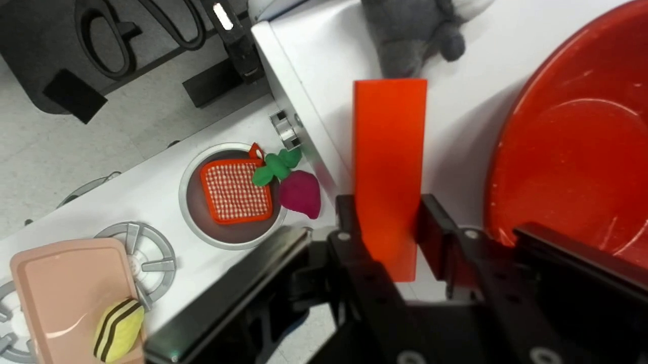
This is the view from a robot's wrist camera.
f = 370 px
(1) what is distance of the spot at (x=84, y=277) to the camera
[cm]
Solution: Somewhere near 53.2 cm.
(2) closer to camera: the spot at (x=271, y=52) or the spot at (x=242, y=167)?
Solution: Should be the spot at (x=271, y=52).
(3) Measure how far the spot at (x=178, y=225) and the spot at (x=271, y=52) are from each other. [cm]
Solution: About 45.5 cm.
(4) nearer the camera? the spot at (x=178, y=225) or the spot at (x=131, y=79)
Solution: The nearer one is the spot at (x=131, y=79).
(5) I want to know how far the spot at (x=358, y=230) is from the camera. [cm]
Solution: 13.2 cm, roughly.
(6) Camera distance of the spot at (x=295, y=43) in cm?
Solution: Roughly 17.5 cm.
